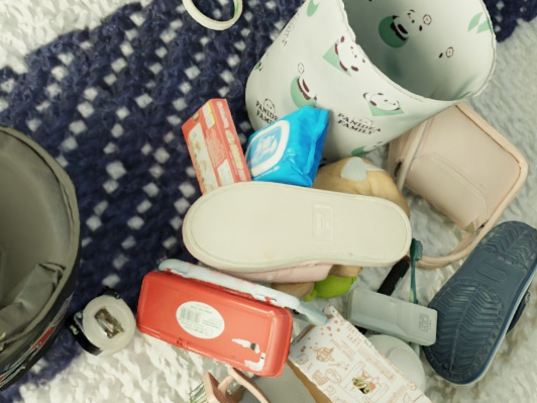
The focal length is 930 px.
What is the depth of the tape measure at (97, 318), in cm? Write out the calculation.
Edge pixels: (79, 345), (129, 307)
Real size ~ 6.9 cm
Apparent size = sqrt((129 - 79)**2 + (345 - 307)**2) = 63 px
Distance from the camera = focal length * real size / apparent size = 930 * 6.9 / 63 = 101.9 cm
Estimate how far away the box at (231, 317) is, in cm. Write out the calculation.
Edge pixels: (141, 287), (290, 343)
Real size ~ 17.5 cm
Apparent size = sqrt((290 - 141)**2 + (343 - 287)**2) = 159 px
Distance from the camera = focal length * real size / apparent size = 930 * 17.5 / 159 = 102.4 cm
